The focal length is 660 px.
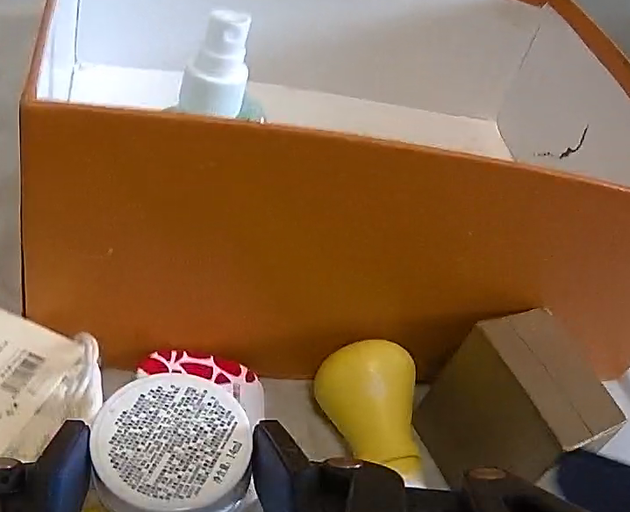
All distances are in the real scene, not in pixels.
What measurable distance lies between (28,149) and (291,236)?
0.259 ft

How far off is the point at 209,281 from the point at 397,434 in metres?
0.09

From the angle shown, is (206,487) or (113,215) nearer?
(206,487)

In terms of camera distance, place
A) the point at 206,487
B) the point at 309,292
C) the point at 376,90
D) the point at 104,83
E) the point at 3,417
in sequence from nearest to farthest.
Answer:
the point at 206,487 → the point at 3,417 → the point at 309,292 → the point at 104,83 → the point at 376,90

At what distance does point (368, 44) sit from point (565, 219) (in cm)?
21.0

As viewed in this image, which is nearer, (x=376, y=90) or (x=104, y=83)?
(x=104, y=83)

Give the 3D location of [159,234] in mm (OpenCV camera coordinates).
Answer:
(-44, -6, 183)

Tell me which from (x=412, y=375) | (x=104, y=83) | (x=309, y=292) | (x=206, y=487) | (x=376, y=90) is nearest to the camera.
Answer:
(x=206, y=487)

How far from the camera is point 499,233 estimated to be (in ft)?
0.68

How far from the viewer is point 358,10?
35.9 centimetres

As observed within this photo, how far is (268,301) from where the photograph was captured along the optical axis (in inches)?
8.34

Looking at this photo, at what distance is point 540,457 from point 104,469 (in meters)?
0.15

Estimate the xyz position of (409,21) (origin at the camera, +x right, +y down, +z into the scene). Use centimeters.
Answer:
(6.0, -13.8, 37.1)

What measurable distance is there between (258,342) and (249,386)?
0.62 inches

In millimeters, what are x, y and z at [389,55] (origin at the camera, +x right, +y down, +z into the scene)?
(49, -121, 387)

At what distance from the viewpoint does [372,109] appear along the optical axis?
1.333ft

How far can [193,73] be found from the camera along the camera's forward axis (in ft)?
0.68

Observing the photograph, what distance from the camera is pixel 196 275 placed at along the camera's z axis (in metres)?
0.20

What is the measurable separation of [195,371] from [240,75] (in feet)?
0.33

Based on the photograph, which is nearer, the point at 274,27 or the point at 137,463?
the point at 137,463

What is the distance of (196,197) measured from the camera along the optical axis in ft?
0.57

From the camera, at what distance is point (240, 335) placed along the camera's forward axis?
222 mm

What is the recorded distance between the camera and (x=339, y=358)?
0.23 meters
